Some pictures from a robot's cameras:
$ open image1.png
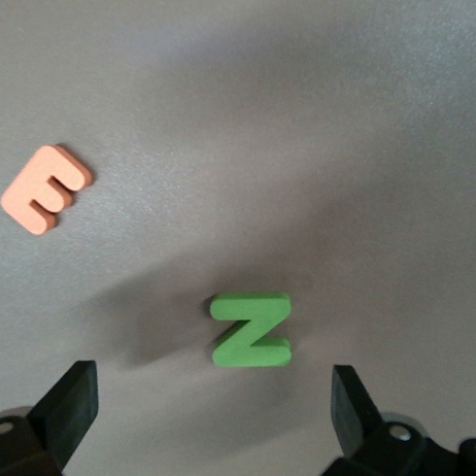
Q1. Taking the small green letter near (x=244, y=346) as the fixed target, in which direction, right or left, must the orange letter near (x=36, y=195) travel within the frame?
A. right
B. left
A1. A.

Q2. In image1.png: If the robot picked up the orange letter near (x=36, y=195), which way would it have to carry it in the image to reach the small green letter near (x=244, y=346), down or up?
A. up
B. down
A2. B.

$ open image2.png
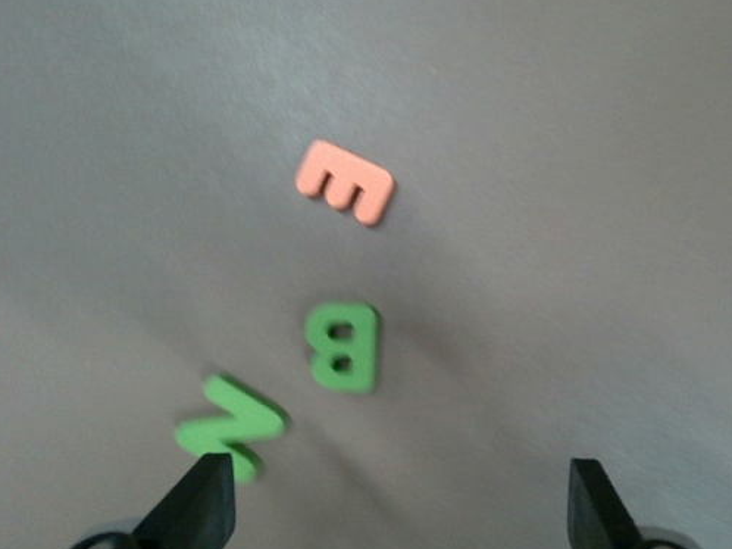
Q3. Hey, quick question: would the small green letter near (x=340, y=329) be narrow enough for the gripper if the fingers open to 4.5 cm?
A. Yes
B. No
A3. A.

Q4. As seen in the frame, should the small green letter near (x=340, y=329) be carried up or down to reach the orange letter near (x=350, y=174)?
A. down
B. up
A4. B.

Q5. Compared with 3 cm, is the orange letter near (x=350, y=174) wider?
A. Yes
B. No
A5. B.

